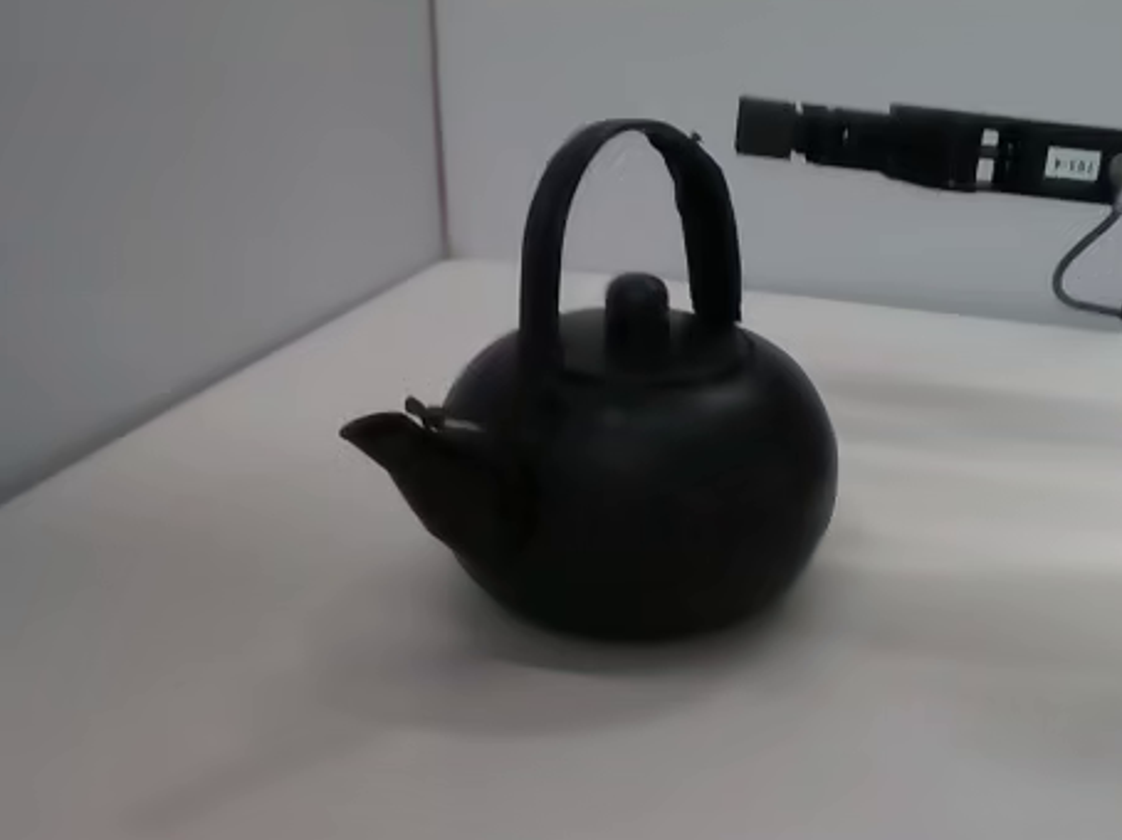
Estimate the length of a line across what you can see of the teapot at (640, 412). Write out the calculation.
Actual size ~ 13.5 cm
Edge pixels: (496, 599), (740, 283)
Apparent size = sqrt((740 - 496)**2 + (599 - 283)**2) = 399 px
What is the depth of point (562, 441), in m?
0.445
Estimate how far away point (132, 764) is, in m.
0.416
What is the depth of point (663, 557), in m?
0.454
